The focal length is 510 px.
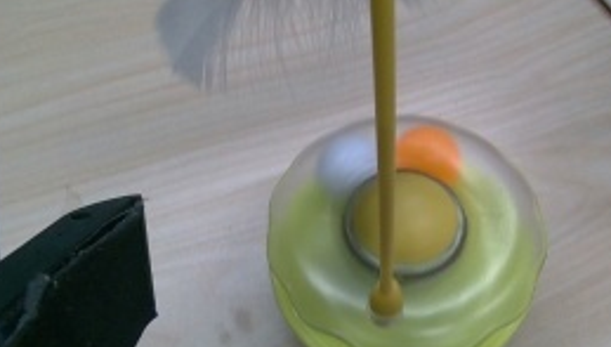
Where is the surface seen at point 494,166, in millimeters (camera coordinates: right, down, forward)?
(61, -2, 162)

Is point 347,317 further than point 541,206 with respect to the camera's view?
No

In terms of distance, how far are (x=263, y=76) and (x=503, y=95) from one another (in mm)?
119

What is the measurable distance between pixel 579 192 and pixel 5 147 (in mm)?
260

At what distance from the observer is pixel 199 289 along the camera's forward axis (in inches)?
8.16

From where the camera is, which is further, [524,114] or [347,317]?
[524,114]

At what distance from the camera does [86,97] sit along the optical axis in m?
0.26

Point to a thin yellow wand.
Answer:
(380, 81)

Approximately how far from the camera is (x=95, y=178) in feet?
0.77

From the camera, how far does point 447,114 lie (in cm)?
24.1

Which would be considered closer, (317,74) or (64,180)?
(64,180)

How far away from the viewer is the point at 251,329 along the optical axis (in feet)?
0.65

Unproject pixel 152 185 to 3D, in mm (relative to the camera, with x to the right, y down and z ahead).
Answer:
(-66, 5, 232)

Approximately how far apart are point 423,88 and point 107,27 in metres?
0.17

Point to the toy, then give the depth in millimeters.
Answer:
[404,251], 146 millimeters

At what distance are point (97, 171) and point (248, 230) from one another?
0.07m

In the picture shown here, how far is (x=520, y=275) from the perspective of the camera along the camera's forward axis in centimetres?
14.5

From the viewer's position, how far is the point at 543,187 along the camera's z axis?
0.22 m

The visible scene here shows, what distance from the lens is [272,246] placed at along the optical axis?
6.21 inches
